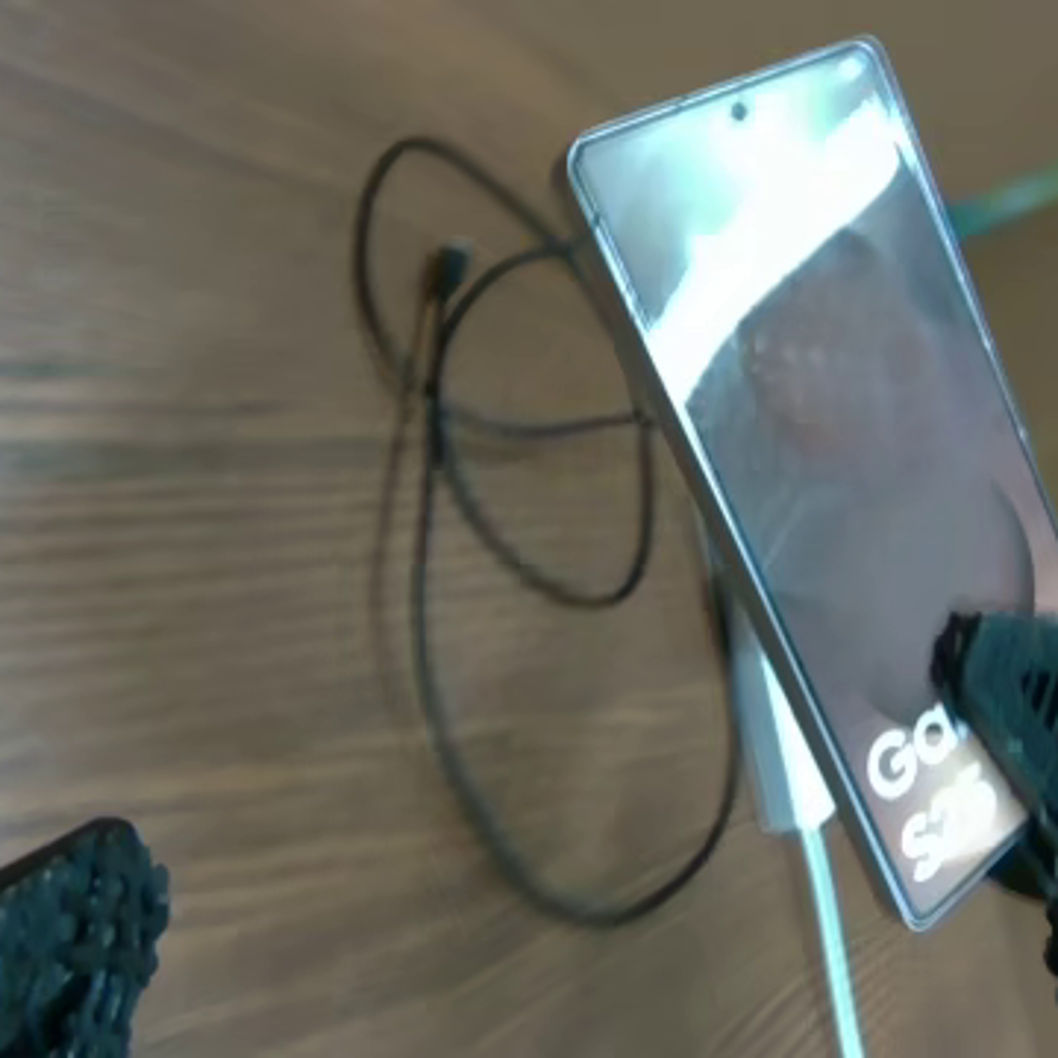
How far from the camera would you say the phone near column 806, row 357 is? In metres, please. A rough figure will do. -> 0.18 metres
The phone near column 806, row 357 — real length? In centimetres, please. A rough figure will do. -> 16 centimetres
